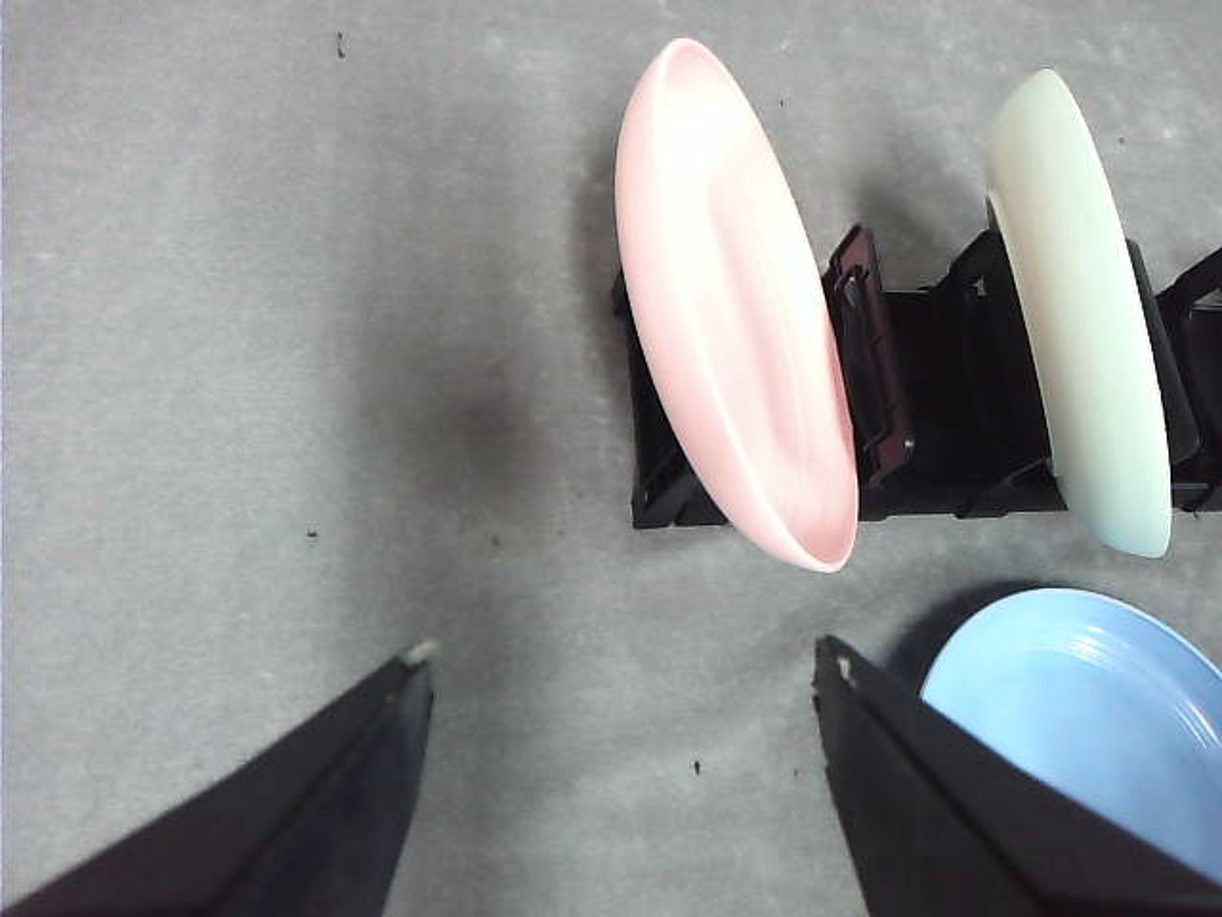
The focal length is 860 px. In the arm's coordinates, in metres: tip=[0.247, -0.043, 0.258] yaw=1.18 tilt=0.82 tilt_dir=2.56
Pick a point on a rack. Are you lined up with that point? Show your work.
Rack: pixel (938, 402)
Where the gripper would land if it went straight down: (504, 796)
Error right in the image: about 0.198 m
Error up in the image: about 0.180 m
Image right, in the arm's axes = (cos(yaw), sin(yaw)) = (cos(1.18), sin(1.18)) = (0.381, 0.925)
Image up, in the arm's axes = (-sin(yaw), cos(yaw)) = (-0.925, 0.381)
Move = error right * image right + error up * image up = 0.198 * (0.381, 0.925) + 0.180 * (-0.925, 0.381) = (-0.091, 0.252) m
New position = tip + move = (0.247, -0.043) + (-0.091, 0.252) = (0.156, 0.209) m
Length of the move = sqrt((-0.091)^2 + 0.252^2) = 0.268 m
Lined up (within 0.02 m)? 0.268 >= 0.02, so no
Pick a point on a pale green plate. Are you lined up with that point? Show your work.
Pale green plate: pixel (1079, 304)
Where the gripper would land if it went straight down: (504, 796)
Error right in the image: about 0.169 m
Error up in the image: about 0.142 m
Image right, in the arm's axes = (cos(yaw), sin(yaw)) = (cos(1.18), sin(1.18)) = (0.381, 0.925)
Image up, in the arm's axes = (-sin(yaw), cos(yaw)) = (-0.925, 0.381)
Move = error right * image right + error up * image up = 0.169 * (0.381, 0.925) + 0.142 * (-0.925, 0.381) = (-0.067, 0.210) m
New position = tip + move = (0.247, -0.043) + (-0.067, 0.210) = (0.180, 0.167) m
Length of the move = sqrt((-0.067)^2 + 0.210^2) = 0.220 m
Lined up (within 0.02 m)? 0.220 >= 0.02, so no
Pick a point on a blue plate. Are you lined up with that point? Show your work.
Blue plate: pixel (1091, 709)
Where the gripper would land if it went straight down: (504, 796)
Error right in the image: about 0.265 m
Error up in the image: about 0.040 m
Image right, in the arm's axes = (cos(yaw), sin(yaw)) = (cos(1.18), sin(1.18)) = (0.381, 0.925)
Image up, in the arm's axes = (-sin(yaw), cos(yaw)) = (-0.925, 0.381)
Move = error right * image right + error up * image up = 0.265 * (0.381, 0.925) + 0.040 * (-0.925, 0.381) = (0.064, 0.260) m
New position = tip + move = (0.247, -0.043) + (0.064, 0.260) = (0.311, 0.217) m
Length of the move = sqrt(0.064^2 + 0.260^2) = 0.268 m
Lined up (within 0.02 m)? 0.268 >= 0.02, so no
